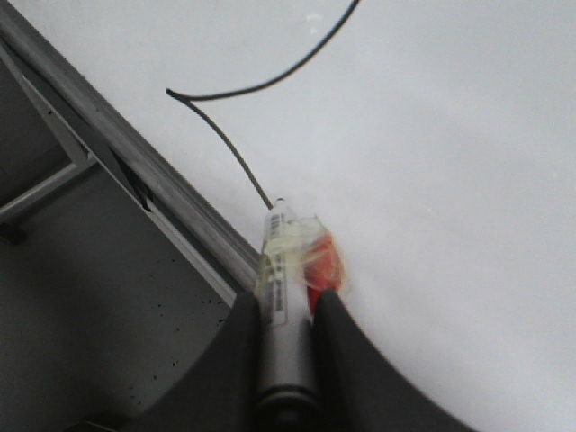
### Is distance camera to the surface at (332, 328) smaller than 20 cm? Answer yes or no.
Yes

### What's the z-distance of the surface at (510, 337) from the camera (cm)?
Around 17 cm

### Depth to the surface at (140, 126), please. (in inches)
Around 10 in

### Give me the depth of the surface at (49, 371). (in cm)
Around 104 cm

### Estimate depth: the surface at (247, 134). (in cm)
Around 22 cm

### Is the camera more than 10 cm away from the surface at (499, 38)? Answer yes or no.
Yes

